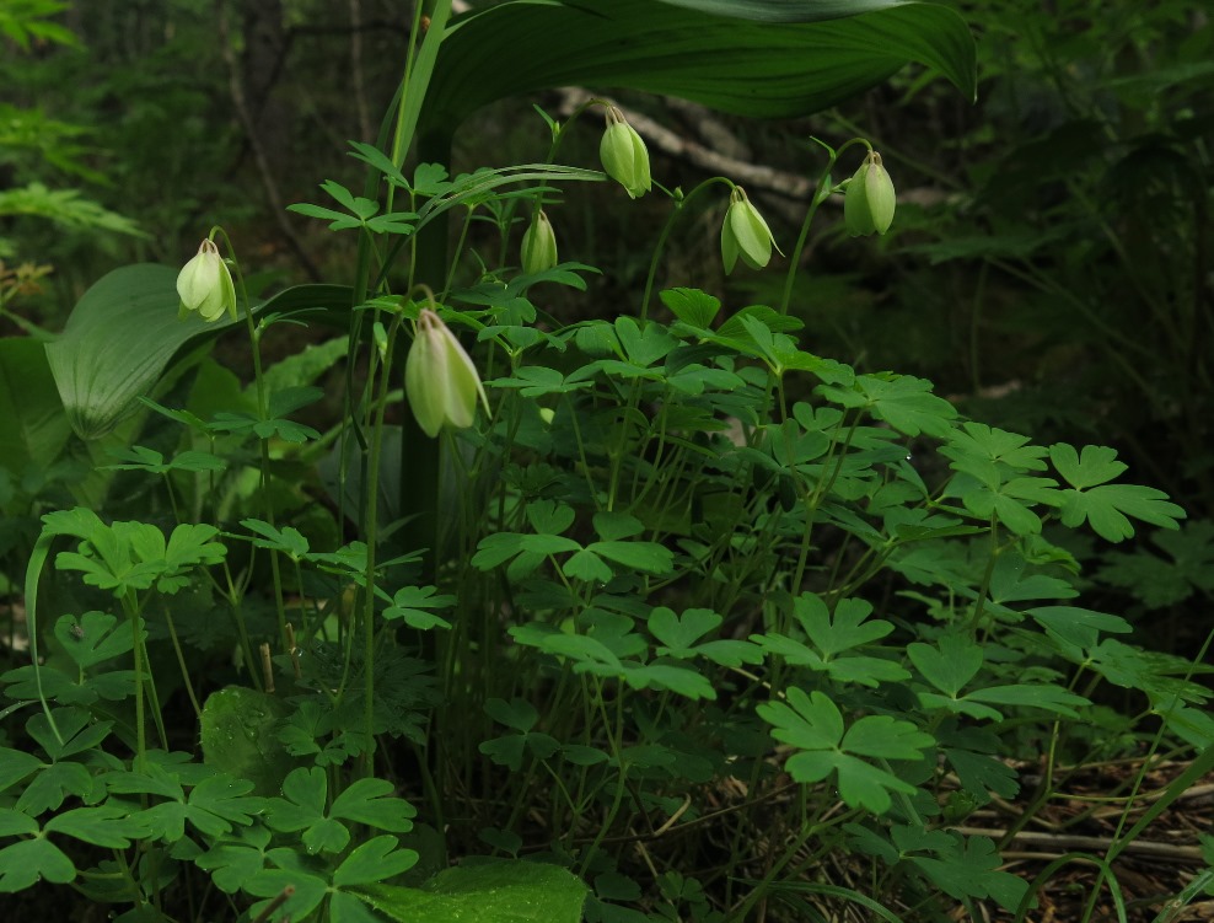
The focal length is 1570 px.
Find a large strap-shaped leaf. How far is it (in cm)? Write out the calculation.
Pixel: (140, 339)
Edge pixels: (54, 374), (342, 285)
Size in pixels = √((342 - 54)² + (374 - 285)²) = 301 px
Real size ≈ 9.8 cm
Distance = focal length · real size / size in pixels = 1570 · 9.8 / 301 = 51.1 cm
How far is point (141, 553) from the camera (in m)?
0.41
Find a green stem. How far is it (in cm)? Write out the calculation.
Pixel: (810, 220)
Edge pixels: (780, 312), (853, 138)
Size in pixels = √((853 - 780)² + (312 - 138)²) = 189 px
Real size ≈ 5.3 cm
Distance = focal length · real size / size in pixels = 1570 · 5.3 / 189 = 44.0 cm
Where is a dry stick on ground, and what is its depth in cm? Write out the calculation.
Pixel: (1084, 842)
Edge pixels: (956, 830), (1199, 854)
Size in pixels = √((1199 - 956)² + (854 - 830)²) = 244 px
Real size ≈ 7.9 cm
Distance = focal length · real size / size in pixels = 1570 · 7.9 / 244 = 50.8 cm
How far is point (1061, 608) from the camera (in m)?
0.43
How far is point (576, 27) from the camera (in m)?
0.52
